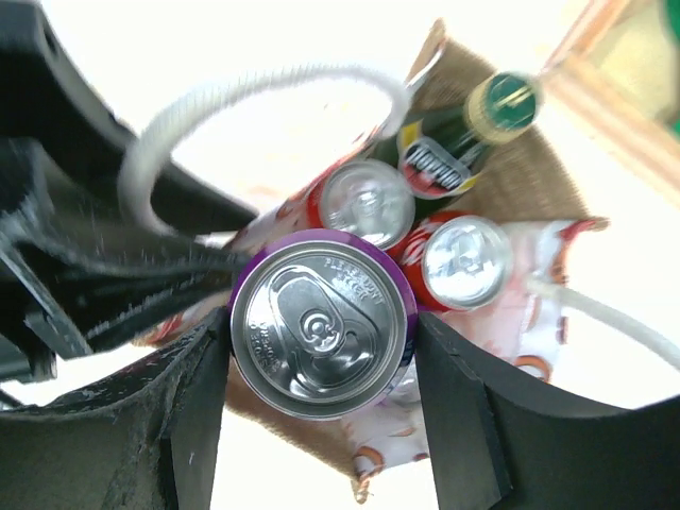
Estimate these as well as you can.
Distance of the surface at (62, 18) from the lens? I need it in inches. ~13.0 inches
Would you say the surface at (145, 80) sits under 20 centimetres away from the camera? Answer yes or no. no
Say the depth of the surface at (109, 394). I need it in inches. ~2.9 inches
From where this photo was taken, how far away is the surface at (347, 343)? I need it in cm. ~12.8 centimetres
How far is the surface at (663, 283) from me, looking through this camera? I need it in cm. ~38.3 centimetres
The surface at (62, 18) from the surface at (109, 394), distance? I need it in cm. ~38.2 centimetres
